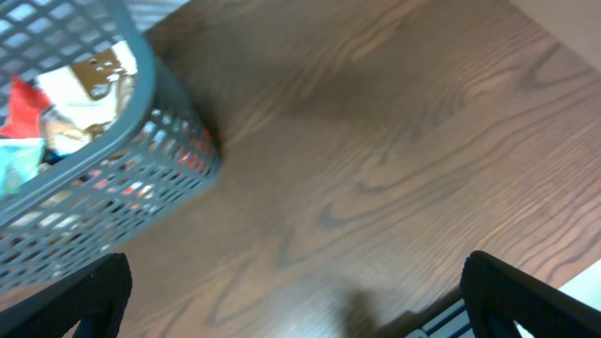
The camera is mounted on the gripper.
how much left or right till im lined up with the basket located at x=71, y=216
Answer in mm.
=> 262 mm left
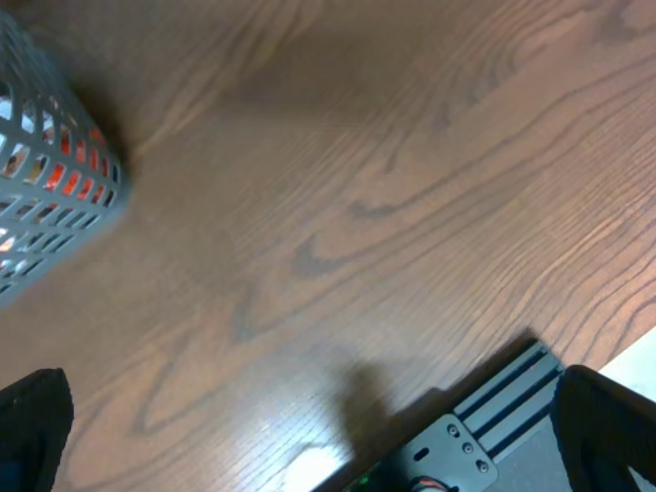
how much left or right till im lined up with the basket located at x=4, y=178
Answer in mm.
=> 204 mm left
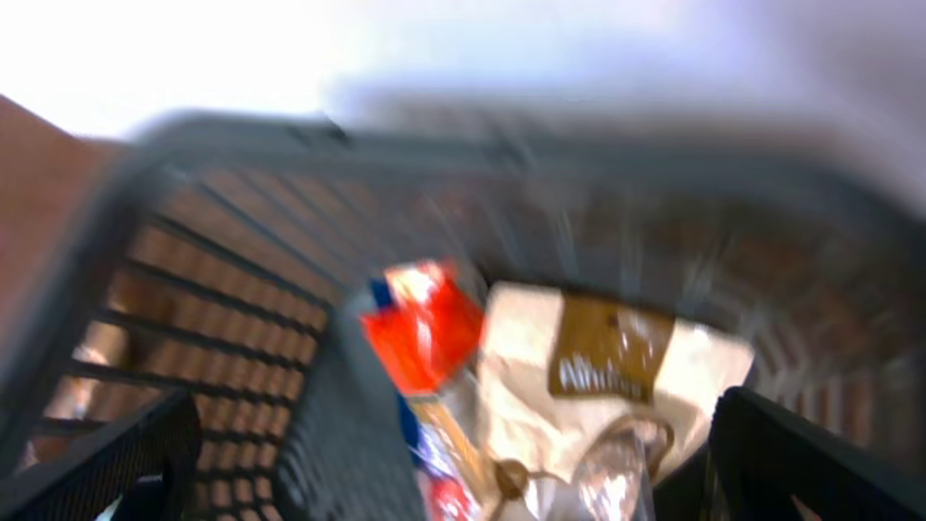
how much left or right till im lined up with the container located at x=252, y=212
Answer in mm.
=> 158 mm left
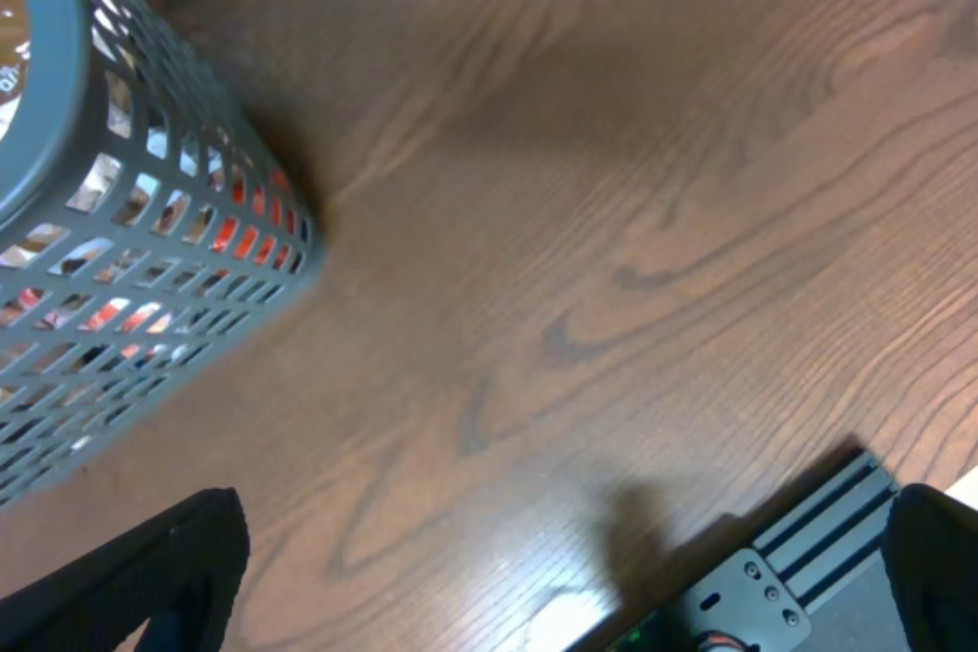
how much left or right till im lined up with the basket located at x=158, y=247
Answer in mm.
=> 207 mm left
